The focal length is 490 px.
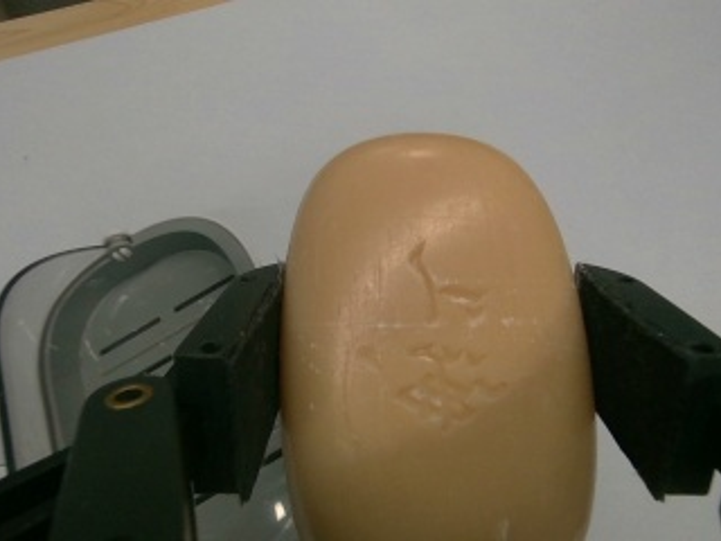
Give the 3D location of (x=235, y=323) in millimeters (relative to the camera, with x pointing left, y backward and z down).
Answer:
(19, -74, 8)

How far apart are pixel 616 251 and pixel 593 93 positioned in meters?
0.121

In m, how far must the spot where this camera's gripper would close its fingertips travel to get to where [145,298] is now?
0.120

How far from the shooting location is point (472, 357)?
0.076m

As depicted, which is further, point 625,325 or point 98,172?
point 98,172

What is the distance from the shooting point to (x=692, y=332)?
6.9cm

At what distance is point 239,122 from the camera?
0.281 meters

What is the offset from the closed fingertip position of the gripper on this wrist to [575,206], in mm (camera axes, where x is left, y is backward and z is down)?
(-100, -143, -41)

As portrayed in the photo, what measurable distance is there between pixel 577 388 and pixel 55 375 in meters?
0.170

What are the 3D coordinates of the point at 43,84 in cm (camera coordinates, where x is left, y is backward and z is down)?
(18.8, -29.3, -11.0)

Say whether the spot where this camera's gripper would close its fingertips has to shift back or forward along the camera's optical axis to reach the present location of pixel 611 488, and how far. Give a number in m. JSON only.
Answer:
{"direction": "forward", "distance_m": 0.072}

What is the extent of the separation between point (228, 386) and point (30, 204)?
9.39 inches

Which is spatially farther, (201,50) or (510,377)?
(201,50)

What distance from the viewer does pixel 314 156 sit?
0.881 feet

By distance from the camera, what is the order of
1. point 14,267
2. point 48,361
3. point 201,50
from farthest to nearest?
point 201,50 → point 14,267 → point 48,361

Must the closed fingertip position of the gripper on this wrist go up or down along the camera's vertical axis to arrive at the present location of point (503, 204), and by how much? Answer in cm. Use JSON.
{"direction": "up", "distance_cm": 1.8}

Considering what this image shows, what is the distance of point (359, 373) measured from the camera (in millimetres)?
76

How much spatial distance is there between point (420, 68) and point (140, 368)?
0.794 feet

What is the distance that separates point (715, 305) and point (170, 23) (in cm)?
36.2

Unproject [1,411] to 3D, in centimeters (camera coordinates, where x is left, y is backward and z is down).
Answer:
(11.8, -16.3, 4.6)

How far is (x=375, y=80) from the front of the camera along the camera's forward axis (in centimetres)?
30.4

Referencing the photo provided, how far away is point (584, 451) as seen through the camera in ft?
0.256

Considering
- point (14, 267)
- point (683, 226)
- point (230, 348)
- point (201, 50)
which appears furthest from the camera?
point (201, 50)

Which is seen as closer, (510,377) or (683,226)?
(510,377)

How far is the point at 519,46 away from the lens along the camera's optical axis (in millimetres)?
326

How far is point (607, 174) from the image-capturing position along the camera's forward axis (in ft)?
0.878

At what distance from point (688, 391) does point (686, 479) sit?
0.56 inches
